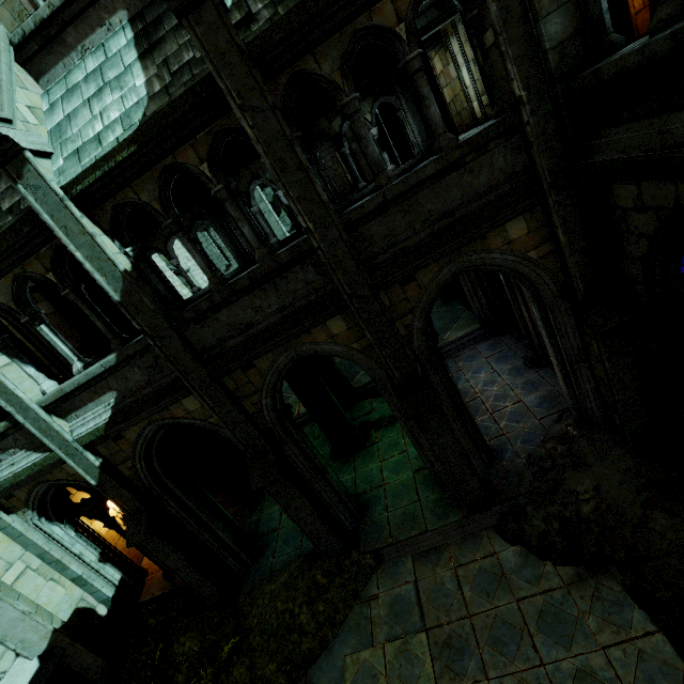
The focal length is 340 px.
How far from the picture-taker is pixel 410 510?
25.3 feet

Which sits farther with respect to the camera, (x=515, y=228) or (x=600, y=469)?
(x=600, y=469)

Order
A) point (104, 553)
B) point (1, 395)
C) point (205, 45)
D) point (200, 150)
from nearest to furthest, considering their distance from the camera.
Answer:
point (205, 45)
point (200, 150)
point (1, 395)
point (104, 553)

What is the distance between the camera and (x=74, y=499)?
9.30 metres

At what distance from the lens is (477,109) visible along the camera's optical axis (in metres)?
14.3

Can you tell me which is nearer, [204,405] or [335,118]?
[204,405]

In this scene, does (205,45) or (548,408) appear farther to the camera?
(548,408)

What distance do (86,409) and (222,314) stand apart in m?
3.47

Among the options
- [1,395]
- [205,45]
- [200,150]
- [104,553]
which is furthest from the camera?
[104,553]

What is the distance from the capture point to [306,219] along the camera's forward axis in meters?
4.96

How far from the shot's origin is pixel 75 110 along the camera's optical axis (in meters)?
5.09

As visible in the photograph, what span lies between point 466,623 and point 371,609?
1810mm

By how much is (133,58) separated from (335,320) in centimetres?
477

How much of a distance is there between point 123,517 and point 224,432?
20.8 feet

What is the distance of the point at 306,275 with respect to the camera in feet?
18.1

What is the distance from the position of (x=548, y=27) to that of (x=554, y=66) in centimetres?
40

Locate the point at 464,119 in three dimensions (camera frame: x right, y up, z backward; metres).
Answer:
(5.68, 10.34, -15.88)

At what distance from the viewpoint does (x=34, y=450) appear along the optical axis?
6820 mm

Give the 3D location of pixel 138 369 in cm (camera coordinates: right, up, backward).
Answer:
(-370, -49, -621)

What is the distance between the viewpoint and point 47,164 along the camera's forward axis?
16.2ft

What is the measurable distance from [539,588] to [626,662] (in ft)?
3.98

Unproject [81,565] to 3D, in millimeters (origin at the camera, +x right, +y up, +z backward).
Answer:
(-6367, -5478, -8367)

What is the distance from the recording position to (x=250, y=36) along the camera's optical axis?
4.19 meters
